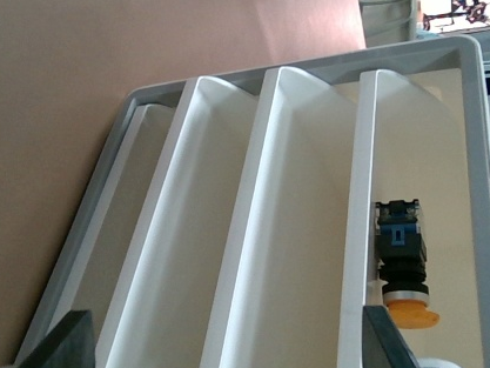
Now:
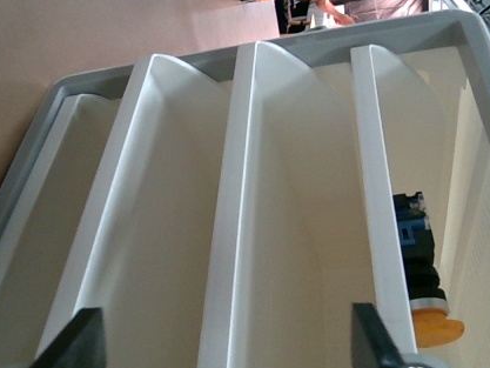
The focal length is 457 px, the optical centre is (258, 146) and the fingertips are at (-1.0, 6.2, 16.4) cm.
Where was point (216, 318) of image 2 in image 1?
[223, 308]
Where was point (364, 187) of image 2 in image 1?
[349, 200]
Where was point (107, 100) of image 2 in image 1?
[168, 108]
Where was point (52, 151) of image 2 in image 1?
[125, 154]
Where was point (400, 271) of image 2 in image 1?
[364, 274]
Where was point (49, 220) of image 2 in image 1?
[122, 212]
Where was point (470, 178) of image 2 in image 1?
[467, 189]
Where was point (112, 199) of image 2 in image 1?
[161, 202]
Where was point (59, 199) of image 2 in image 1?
[130, 193]
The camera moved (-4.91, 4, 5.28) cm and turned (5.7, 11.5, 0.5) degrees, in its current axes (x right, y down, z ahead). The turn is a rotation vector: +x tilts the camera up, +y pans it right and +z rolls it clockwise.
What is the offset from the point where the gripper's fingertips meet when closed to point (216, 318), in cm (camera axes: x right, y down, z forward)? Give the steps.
Match in image 1: (223, 308)
Lens distortion: small
Corrected for the turn = (223, 308) rotated by (-5.7, -11.5, -0.5) degrees = (126, 369)
Shift in x = 126 - 216 = -90 px
Pixels from centre = 126 - 258 = -132 px
Depth = (focal length × move right - pixels from centre × move ahead) / shift = (457 × (-4.91) - (-132) × 5.28) / (-90) = (-2243.87 - (-696.96)) / (-90) = -1546.91 / (-90) = 17.2 cm
Right of the camera = (x - centre x) × depth / focal length = (216 - 258) × 17.2 / 457 = -1.6 cm
Down from the camera = (y - centre y) × depth / focal length = (318 - 146) × 17.2 / 457 = 6.5 cm
From the fingertips = (right, down, depth) - fingertips = (-1.6, 6.5, 17.2) - (-1.0, 6.2, 16.4) = (-0.6, 0.3, 0.8) cm
Between the fingers? maybe
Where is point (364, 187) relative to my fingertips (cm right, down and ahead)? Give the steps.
Match in image 1: (349, 200)
Lens distortion: small
Corrected for the turn = (349, 200) rotated by (-5.7, -11.5, -0.5) degrees = (257, 245)
Shift in x = 257 - 364 = -107 px
Pixels from centre = 257 - 258 = -1 px
Depth = (focal length × move right - pixels from centre × move ahead) / shift = (457 × (-4.91) - (-1) × 5.28) / (-107) = (-2243.87 - (-5.28)) / (-107) = -2238.59 / (-107) = 20.9 cm
Right of the camera = (x - centre x) × depth / focal length = (364 - 258) × 20.9 / 457 = 4.8 cm
Down from the camera = (y - centre y) × depth / focal length = (187 - 146) × 20.9 / 457 = 1.9 cm
From the fingertips = (right, down, depth) - fingertips = (4.8, 1.9, 20.9) - (-1.0, 6.2, 16.4) = (5.8, -4.3, 4.5) cm
Between the fingers? no
